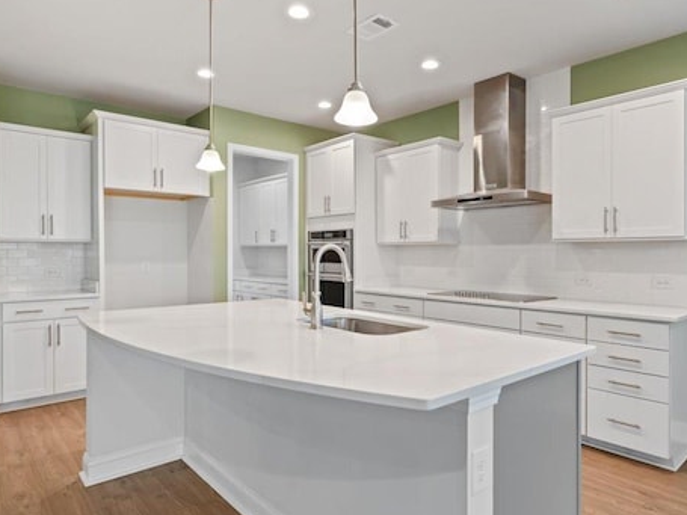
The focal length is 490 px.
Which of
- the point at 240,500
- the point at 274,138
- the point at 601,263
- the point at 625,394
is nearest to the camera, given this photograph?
the point at 240,500

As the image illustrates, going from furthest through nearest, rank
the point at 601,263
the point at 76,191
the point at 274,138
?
the point at 274,138 > the point at 76,191 > the point at 601,263

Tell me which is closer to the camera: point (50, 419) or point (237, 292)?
point (50, 419)

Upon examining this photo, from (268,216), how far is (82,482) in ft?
12.2

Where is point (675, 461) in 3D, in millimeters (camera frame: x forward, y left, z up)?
(2747, -1902, -1167)

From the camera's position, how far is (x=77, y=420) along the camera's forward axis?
3.67 metres

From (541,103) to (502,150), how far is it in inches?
19.7

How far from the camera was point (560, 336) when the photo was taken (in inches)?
124

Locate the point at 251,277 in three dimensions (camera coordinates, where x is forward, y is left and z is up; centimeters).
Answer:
(645, 120, -26)

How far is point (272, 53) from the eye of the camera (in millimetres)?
3600

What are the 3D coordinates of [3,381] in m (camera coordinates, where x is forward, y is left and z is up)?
(3.78, 2.58, -0.94)

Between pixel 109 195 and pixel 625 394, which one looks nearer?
pixel 625 394

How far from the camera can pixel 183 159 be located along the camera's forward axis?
15.3ft

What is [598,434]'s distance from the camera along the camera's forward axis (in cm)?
298

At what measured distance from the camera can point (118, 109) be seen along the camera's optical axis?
15.8 ft

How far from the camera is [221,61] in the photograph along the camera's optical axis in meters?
3.74

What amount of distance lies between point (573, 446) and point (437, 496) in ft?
2.12

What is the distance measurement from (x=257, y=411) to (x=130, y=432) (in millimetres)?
1034

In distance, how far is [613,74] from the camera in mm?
3511

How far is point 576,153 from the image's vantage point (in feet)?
11.2

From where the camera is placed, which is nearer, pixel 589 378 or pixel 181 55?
pixel 589 378

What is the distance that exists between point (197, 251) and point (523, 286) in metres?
3.20

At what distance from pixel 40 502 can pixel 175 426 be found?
0.72m
